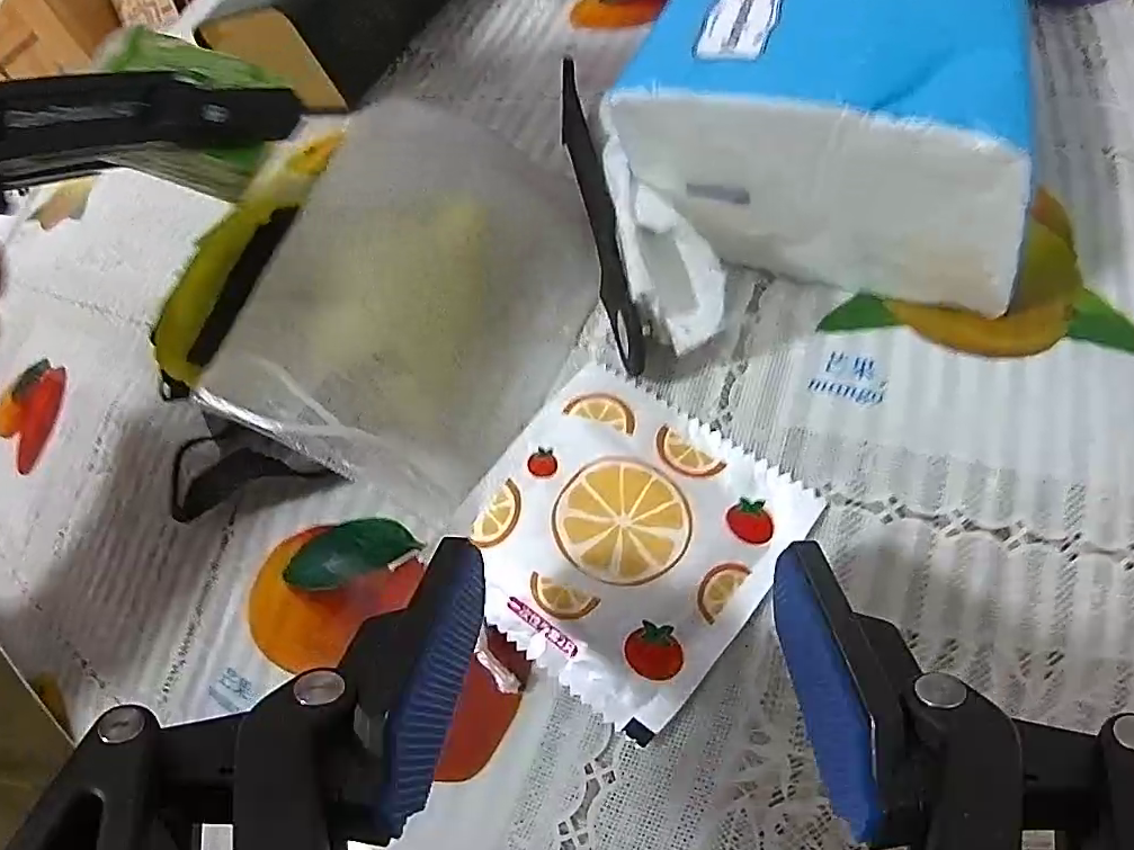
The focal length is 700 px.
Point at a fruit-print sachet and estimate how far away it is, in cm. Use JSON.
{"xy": [630, 535], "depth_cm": 14.5}
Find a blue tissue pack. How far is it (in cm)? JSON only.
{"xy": [830, 98], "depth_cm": 11.9}
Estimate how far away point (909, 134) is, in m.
0.115
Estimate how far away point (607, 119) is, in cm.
14.4
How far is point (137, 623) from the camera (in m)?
0.165
